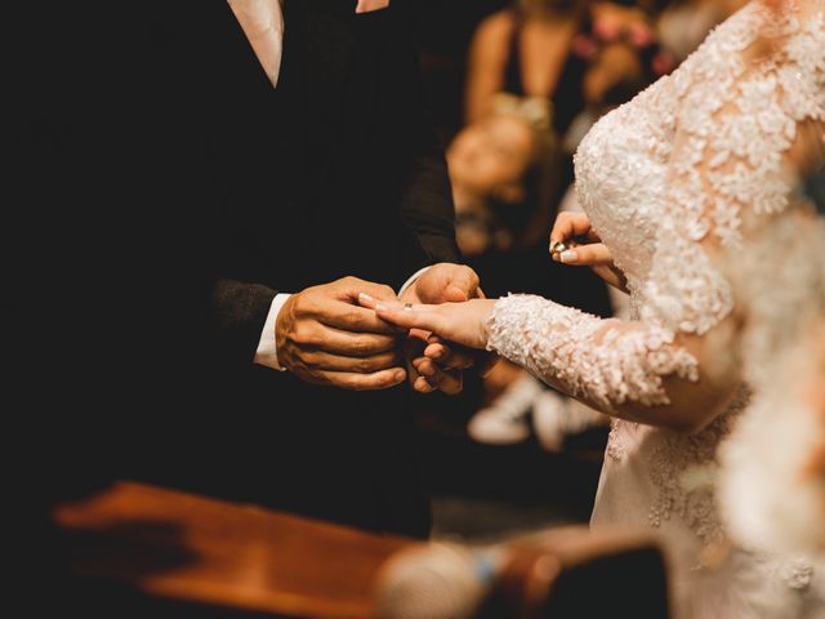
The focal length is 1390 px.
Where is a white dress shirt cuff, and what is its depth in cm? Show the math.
Position in the image: (268, 337)
Opposite edges: (267, 366), (277, 294)
Size in the image = √((277 - 267)² + (366 - 294)²) = 73 px
Actual size ≈ 7.8 cm
Depth = focal length × actual size / size in the image = 1390 × 7.8 / 73 = 148.5 cm
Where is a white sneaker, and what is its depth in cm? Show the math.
Position in the image: (507, 414)
Opposite edges: (480, 441), (539, 381)
Size in the image = √((539 - 480)² + (441 - 381)²) = 84 px
Actual size ≈ 16.9 cm
Depth = focal length × actual size / size in the image = 1390 × 16.9 / 84 = 279.7 cm
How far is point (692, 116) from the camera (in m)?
1.183
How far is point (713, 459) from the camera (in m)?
1.312
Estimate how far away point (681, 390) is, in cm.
119.3
